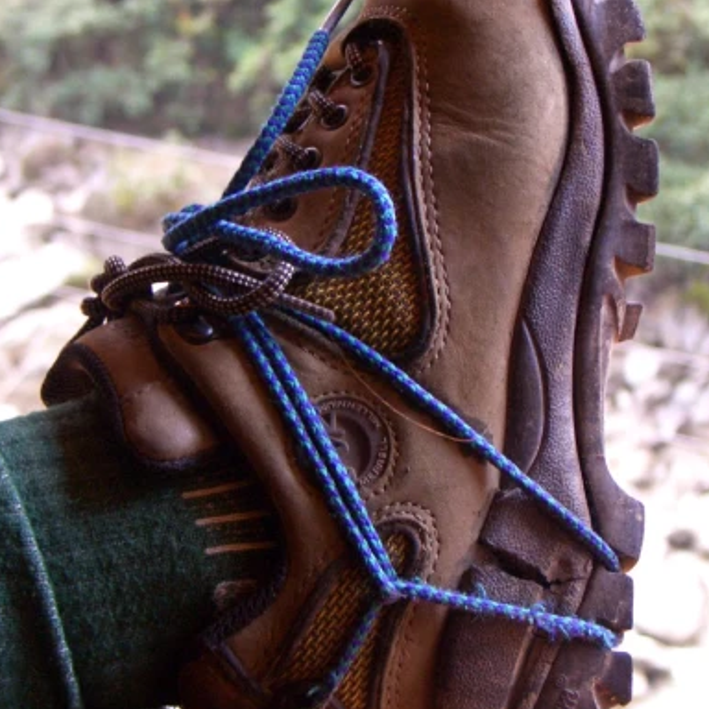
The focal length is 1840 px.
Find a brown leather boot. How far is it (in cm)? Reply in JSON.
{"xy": [444, 309], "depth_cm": 56.5}
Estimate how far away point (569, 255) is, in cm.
57.9
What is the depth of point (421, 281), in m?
0.566
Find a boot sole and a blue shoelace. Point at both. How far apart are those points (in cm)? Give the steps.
Boot sole: at (554, 410), depth: about 56.8 cm
Blue shoelace: at (296, 396), depth: about 54.2 cm
Offset in the image plane: about 7.9 cm
Depth offset = 56.8 - 54.2 = 2.6 cm
Straight-line distance = sqrt(offset in the image plane^2 + depth offset^2) = sqrt(7.9^2 + 2.6^2) = 8.3 cm
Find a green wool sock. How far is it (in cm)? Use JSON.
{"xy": [23, 569], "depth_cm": 53.0}
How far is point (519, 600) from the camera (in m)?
0.556
